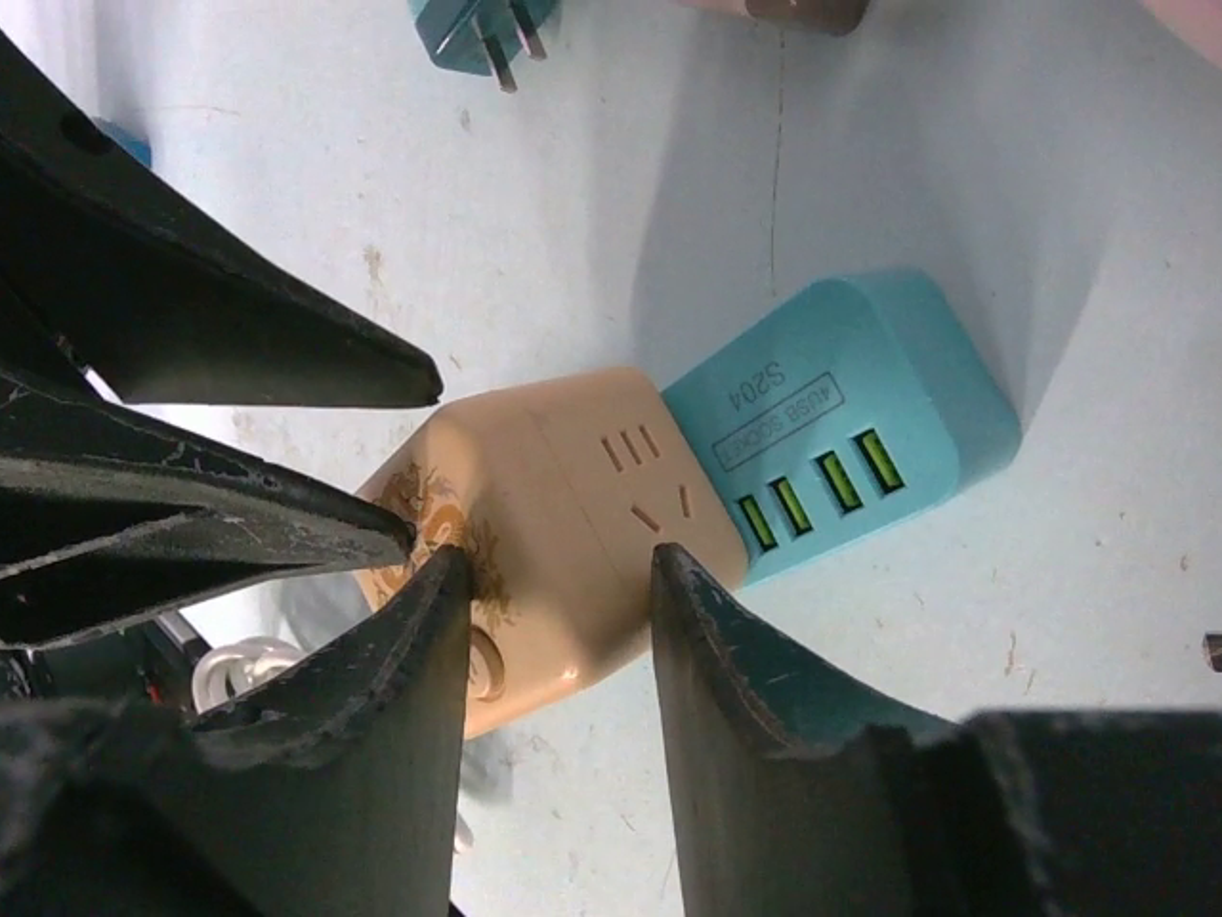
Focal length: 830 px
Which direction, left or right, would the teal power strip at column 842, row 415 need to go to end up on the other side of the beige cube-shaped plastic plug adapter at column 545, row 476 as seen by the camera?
Left.
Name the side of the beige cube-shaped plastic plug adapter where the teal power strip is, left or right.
Right.
